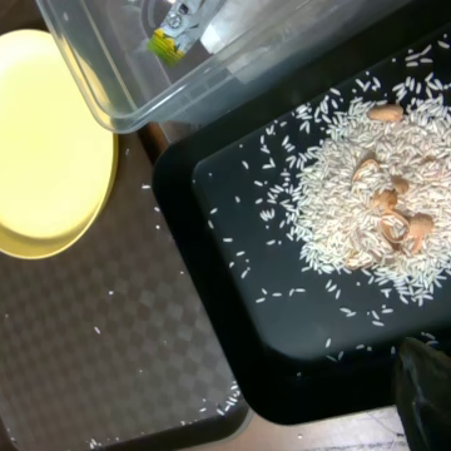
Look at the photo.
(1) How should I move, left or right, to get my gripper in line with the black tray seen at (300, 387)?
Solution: right
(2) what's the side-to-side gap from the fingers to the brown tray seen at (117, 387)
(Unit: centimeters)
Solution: It comes to 6.0 centimeters to the left.
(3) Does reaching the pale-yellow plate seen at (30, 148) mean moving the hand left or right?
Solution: For the pale-yellow plate seen at (30, 148), it's left.
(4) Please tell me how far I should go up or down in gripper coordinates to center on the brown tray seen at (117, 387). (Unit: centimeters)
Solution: You'd move 19.6 centimeters down.
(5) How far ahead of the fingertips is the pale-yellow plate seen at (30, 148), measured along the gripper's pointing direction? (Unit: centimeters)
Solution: I'd say 27.3 centimeters.
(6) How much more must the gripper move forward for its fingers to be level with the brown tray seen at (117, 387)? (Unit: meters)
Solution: Around 0.181 meters forward.
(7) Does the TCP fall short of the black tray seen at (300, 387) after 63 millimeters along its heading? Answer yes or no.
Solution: yes
